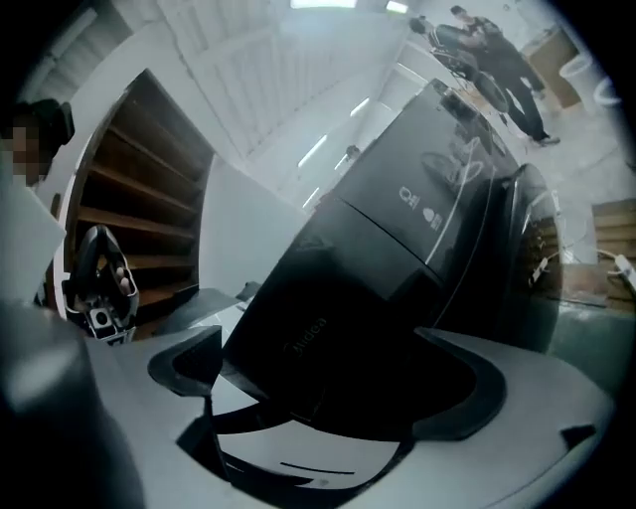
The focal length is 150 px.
need distance the spot at (268, 216) to the spot at (274, 209)
Answer in feet. Answer in JSON.
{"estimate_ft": 0.3}
Which is at a greater distance from the camera, the spot at (265, 168) or the spot at (271, 229)? Answer in JSON.
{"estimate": "spot at (265, 168)"}
what depth is the spot at (325, 141) at
Answer in feet. Answer in JSON.
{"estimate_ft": 11.9}
For the spot at (268, 216) and the spot at (253, 138), whose distance to the camera is larger? Answer in JSON.
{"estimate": "spot at (253, 138)"}
What distance is the spot at (300, 126) from the camera at? Answer in feet. Answer in JSON.
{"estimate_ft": 8.1}
